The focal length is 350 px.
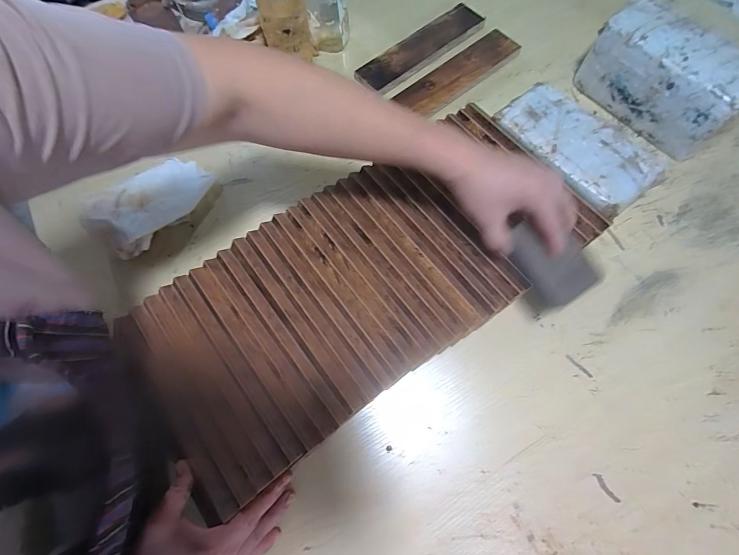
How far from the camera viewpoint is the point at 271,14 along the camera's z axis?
50.1cm

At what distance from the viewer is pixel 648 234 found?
47.5cm

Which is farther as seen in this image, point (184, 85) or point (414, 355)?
point (414, 355)

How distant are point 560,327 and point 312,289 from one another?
31.4cm

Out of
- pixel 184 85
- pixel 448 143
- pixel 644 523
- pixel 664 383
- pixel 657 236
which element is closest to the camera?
pixel 184 85

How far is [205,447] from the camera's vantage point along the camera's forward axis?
1.163 ft

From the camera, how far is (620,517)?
367 millimetres

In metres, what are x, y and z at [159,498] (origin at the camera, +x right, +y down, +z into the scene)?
(-0.202, 0.213, 0.333)

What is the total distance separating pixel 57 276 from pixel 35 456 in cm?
11.6

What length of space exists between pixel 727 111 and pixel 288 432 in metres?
0.652

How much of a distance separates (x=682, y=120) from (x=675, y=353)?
1.028ft

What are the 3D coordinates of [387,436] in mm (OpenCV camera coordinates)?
(20, 183, 398)

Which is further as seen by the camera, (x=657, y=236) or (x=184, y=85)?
(x=657, y=236)

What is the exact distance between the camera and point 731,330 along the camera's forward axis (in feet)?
1.407

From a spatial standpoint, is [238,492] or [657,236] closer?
[238,492]

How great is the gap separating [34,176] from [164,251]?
0.300 m

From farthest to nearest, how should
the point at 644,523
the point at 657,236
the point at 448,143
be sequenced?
the point at 657,236
the point at 644,523
the point at 448,143

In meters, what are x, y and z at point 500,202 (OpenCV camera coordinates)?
(0.128, -0.074, 0.338)

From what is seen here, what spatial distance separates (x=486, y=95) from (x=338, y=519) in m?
0.633

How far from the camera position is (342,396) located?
363 millimetres

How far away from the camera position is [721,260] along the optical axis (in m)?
0.463

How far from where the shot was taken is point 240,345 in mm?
389

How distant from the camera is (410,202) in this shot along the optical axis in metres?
0.437
